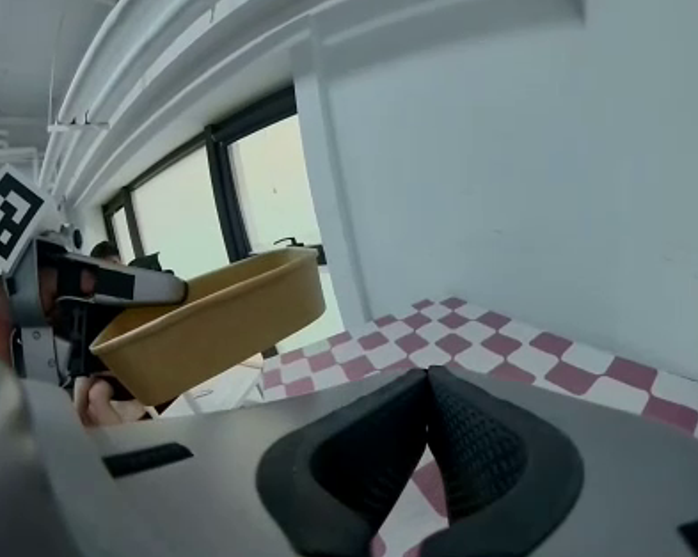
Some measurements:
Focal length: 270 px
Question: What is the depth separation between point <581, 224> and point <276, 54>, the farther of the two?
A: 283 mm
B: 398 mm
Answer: A

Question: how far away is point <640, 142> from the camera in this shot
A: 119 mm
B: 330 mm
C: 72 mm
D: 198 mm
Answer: B

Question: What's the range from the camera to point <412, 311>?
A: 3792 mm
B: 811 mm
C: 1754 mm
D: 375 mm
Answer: B

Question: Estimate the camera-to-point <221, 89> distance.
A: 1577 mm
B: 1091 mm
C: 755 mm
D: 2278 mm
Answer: B

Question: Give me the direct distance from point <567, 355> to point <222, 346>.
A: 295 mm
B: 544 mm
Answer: B

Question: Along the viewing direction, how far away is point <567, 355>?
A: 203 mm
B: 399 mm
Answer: B

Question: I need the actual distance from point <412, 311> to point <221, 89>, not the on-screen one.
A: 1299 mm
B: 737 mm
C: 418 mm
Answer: A

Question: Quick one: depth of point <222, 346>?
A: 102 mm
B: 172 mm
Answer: B

